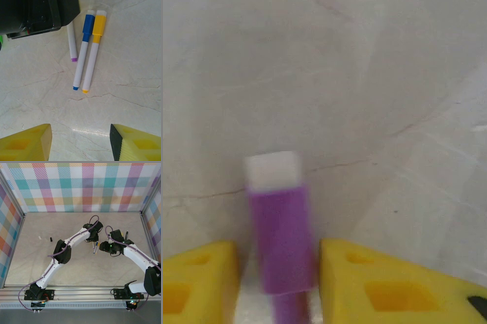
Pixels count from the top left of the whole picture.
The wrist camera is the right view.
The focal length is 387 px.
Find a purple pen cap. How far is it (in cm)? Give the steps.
Location: (280, 220)
Endpoints: (257, 247), (313, 238)
Span in the image = √((313 − 257)² + (247 − 238)²) = 57 px
Actual span ≈ 1.3 cm
Distance from the camera = focal length × actual span / span in the image = 387 × 1.3 / 57 = 8.8 cm
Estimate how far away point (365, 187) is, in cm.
9.4
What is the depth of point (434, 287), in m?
0.066
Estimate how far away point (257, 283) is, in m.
0.095
